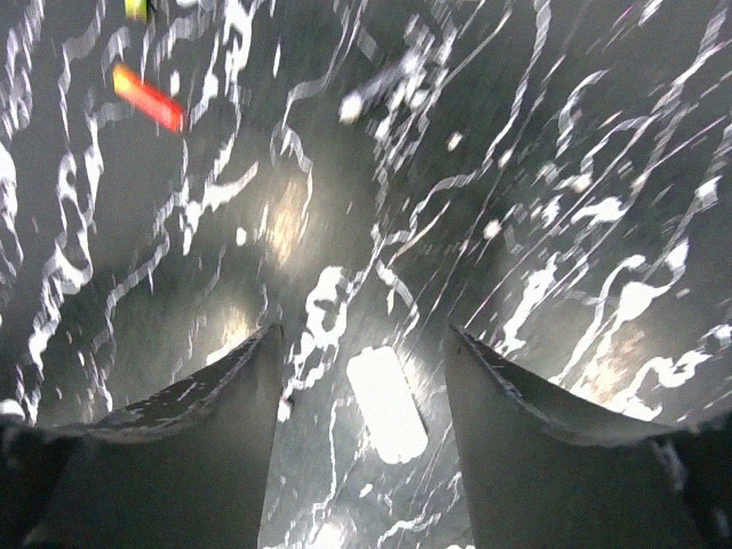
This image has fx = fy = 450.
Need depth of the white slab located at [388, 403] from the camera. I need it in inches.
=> 9.8
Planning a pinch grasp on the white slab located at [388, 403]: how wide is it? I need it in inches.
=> 1.2
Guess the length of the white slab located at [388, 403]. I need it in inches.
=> 2.7
